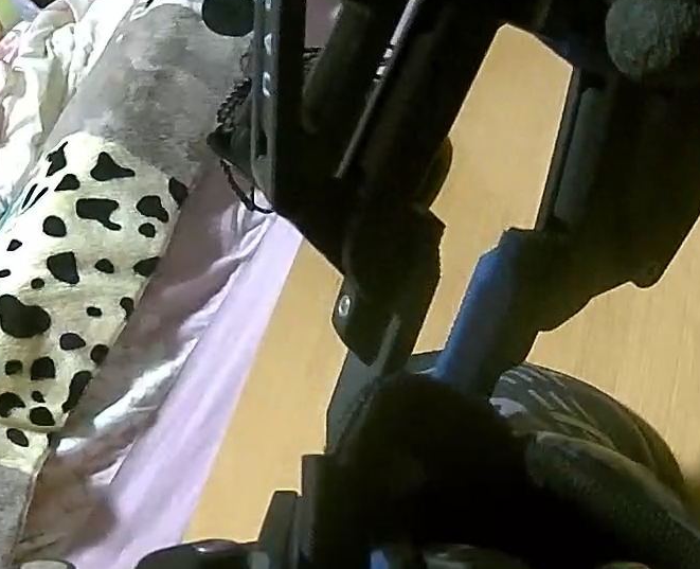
1. Which has the lower depth value, the spot at (259, 499) or the spot at (686, 359)?
the spot at (686, 359)
2. Next, the distance between the spot at (259, 499) and the spot at (686, 359). Say it as you would aloud.
twenty-seven centimetres
3. distance the spot at (400, 343) and the spot at (70, 265)
Say it as you would aloud.
forty-nine centimetres
4. The spot at (699, 24) or the spot at (400, 343): which one is nearer the camera?
the spot at (699, 24)
5. How far back from the lens is the spot at (10, 372)? Say it as you would aloud.
fifty-five centimetres
6. How far off is the spot at (70, 265) from whoever took this picture? Say it as you would aloud.
sixty centimetres
7. Would you say the spot at (310, 172) lies more than 10 centimetres from where the camera is? Reply YES or NO.
YES
